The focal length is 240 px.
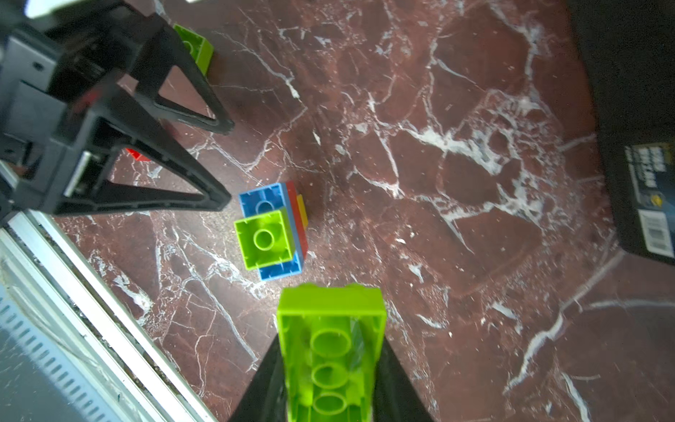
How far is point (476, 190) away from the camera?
27.8cm

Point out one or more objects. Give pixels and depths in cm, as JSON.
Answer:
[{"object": "square lime-green brick", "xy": [263, 237], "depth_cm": 15.6}, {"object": "oblong lime-green lego brick", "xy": [330, 352], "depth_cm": 7.6}]

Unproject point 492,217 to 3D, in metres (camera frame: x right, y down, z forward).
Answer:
(0.175, 0.006, 0.283)

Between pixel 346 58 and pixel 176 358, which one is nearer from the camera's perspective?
pixel 346 58

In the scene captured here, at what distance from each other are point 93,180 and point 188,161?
1.69 inches

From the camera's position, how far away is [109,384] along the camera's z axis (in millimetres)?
294

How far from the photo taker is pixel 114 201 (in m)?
0.123

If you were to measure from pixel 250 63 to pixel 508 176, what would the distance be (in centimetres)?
30.5

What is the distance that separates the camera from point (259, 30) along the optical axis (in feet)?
0.817

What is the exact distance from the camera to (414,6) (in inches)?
9.86

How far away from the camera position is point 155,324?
0.289 meters

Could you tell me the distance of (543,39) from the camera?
10.17 inches

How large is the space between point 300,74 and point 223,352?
31.6cm

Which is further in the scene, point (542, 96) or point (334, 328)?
point (542, 96)

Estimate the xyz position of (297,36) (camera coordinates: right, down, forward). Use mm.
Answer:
(-43, -171, 251)

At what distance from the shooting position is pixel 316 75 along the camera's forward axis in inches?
10.11

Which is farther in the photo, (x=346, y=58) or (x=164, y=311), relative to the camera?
(x=164, y=311)

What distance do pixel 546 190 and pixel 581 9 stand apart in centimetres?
16.5
